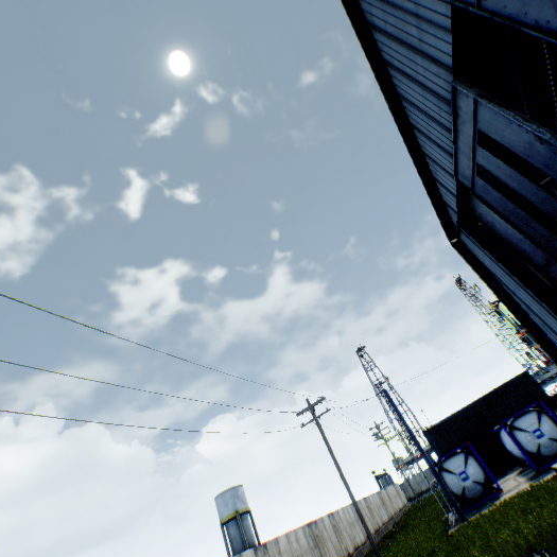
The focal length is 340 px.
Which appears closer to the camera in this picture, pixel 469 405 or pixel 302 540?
pixel 302 540

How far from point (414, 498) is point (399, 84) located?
72.9 meters

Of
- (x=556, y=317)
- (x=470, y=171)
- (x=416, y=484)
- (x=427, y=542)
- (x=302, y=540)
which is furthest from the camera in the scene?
(x=416, y=484)

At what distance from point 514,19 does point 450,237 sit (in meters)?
12.6

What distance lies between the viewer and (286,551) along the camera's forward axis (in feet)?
61.5

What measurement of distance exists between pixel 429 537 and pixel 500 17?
74.3 ft

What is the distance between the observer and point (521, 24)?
22.9 ft

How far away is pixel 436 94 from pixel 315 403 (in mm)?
18843

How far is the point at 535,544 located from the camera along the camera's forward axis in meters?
8.58

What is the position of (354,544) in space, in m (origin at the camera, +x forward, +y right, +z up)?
(26.20, 6.13, -20.93)

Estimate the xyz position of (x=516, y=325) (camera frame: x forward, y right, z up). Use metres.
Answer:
(74.02, 54.67, -10.70)

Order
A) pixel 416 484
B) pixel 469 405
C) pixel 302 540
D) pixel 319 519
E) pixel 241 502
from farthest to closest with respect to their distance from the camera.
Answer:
1. pixel 416 484
2. pixel 241 502
3. pixel 469 405
4. pixel 319 519
5. pixel 302 540

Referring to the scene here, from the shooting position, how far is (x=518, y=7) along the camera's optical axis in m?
6.82

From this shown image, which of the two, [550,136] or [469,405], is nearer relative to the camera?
[550,136]

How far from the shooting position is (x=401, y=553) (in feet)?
55.7

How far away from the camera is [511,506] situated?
13.6 m

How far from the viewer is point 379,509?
36.2 m

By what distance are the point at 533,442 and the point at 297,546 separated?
15.4 m

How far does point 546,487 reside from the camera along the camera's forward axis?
543 inches

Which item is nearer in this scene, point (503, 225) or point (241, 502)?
point (503, 225)

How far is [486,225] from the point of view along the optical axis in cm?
1529

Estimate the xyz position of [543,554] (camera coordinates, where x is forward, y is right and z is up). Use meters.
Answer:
(8.15, 6.78, -7.02)

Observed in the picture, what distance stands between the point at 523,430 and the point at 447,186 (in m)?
16.2
